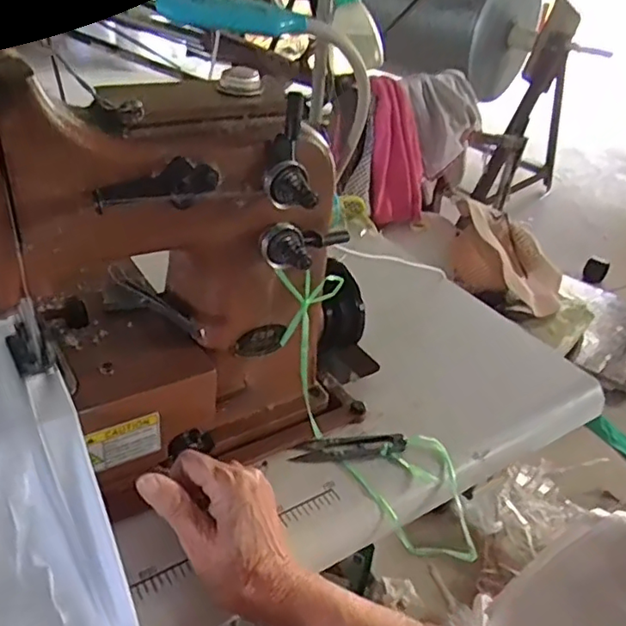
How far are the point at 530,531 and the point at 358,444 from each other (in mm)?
924

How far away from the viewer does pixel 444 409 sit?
62.9 cm

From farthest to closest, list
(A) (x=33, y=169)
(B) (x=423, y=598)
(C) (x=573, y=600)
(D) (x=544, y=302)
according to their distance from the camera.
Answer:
(D) (x=544, y=302), (B) (x=423, y=598), (C) (x=573, y=600), (A) (x=33, y=169)

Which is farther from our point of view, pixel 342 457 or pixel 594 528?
pixel 594 528

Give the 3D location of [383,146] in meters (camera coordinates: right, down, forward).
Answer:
(0.143, -0.339, 1.196)

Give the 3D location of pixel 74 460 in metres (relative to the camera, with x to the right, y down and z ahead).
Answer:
(-0.151, 0.093, 0.372)

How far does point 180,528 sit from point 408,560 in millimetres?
946

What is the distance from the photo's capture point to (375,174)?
1217mm

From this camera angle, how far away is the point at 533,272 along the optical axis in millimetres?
1313

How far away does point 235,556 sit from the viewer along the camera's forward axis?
14.48 inches

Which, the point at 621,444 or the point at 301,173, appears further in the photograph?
the point at 621,444

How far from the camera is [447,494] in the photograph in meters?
0.51

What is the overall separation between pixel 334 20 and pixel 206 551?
26.36 inches

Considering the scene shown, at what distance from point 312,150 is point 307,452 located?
251mm

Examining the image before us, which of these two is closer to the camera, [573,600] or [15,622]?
[15,622]

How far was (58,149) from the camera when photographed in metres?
0.33

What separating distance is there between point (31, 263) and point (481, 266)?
3.415 ft

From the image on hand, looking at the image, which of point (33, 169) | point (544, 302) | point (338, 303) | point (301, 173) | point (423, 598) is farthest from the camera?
point (544, 302)

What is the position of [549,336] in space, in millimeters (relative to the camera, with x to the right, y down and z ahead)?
(510, 51, 1264)

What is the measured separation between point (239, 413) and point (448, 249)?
932 mm

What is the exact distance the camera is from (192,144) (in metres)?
0.37

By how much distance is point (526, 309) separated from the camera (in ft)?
3.99

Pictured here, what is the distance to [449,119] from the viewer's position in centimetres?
128.7
